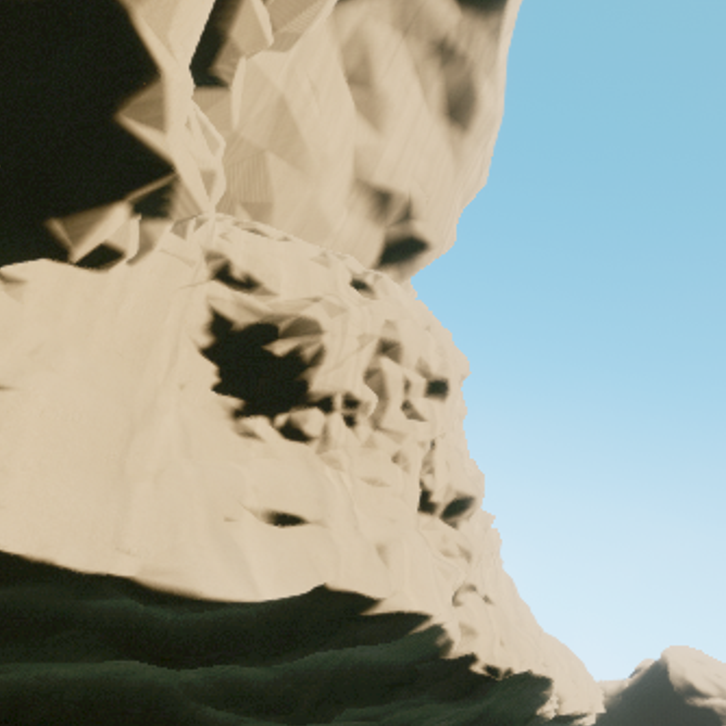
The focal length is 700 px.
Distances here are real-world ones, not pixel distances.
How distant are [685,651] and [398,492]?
69758mm

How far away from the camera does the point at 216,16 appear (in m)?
14.9

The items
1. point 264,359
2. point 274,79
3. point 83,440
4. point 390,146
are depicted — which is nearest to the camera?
point 83,440

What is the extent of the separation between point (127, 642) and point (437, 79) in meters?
23.7

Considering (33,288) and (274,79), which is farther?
(274,79)

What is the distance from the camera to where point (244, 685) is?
13445 mm

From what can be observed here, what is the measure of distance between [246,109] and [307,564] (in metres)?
13.6

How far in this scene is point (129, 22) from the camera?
999 centimetres

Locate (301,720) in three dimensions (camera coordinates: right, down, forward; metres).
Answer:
(-1.24, 7.22, 14.08)

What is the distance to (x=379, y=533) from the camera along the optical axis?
10.4 metres

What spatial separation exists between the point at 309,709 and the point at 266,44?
14.6 m

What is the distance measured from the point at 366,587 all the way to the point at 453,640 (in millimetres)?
6024

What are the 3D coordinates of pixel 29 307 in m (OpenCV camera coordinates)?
(-4.71, -0.78, 9.92)

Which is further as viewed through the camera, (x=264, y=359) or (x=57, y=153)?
(x=264, y=359)

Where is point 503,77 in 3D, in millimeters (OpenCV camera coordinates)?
(5833, -11859, 28752)

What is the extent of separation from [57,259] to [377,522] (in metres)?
6.50

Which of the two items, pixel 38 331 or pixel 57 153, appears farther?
pixel 57 153

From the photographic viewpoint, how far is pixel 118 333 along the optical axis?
1122cm

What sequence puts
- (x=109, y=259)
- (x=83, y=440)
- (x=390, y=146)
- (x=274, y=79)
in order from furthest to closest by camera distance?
(x=390, y=146) → (x=274, y=79) → (x=109, y=259) → (x=83, y=440)

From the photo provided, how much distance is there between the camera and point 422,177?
1045 inches

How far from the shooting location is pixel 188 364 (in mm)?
12115

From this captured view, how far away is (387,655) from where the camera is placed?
45.4 feet

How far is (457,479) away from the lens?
48.5ft
